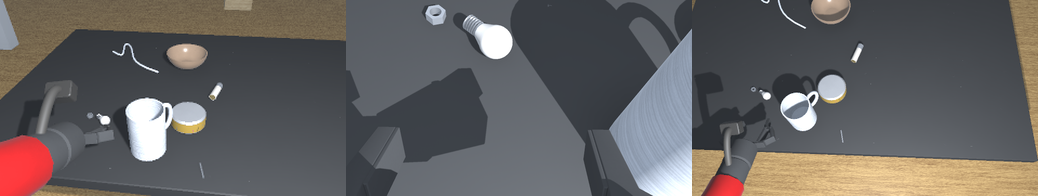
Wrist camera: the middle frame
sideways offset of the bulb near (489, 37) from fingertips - left by 12 mm
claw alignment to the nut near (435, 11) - left by 56 mm; up by 7 mm
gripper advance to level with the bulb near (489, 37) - 113 mm
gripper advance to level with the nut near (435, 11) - 151 mm
